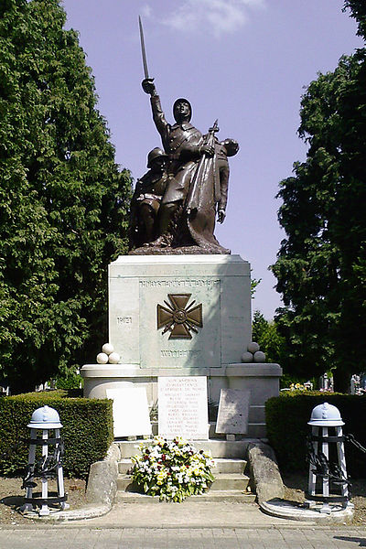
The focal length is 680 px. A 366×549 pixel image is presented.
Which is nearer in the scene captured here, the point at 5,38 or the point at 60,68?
the point at 5,38

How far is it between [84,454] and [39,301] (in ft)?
34.7

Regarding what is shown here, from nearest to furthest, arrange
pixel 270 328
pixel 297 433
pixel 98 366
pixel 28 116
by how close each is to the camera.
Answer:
pixel 297 433
pixel 98 366
pixel 28 116
pixel 270 328

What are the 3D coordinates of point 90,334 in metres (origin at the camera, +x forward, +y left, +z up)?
(22.39, 3.06, -1.97)

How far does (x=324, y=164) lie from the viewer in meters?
26.8

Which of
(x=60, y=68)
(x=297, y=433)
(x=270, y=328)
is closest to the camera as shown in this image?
(x=297, y=433)

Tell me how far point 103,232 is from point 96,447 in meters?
15.3

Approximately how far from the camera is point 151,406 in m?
12.1

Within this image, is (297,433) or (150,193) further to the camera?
(150,193)

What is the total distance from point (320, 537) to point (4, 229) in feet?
37.8

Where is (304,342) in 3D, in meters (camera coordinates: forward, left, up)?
(25.05, -4.47, -2.51)

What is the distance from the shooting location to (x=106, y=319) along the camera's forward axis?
74.0ft

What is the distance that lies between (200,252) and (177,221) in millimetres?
945

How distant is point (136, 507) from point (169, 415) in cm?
210

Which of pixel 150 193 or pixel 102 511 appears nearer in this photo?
pixel 102 511

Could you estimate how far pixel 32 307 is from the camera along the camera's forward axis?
59.0ft

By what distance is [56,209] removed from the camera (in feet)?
71.6

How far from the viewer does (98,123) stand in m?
24.6

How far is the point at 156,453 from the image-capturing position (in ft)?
30.3

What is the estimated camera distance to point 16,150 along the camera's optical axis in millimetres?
16578

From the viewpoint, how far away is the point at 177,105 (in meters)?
14.9

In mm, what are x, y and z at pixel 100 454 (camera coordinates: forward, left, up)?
(9547, 1162, -2524)

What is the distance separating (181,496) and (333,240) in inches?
181
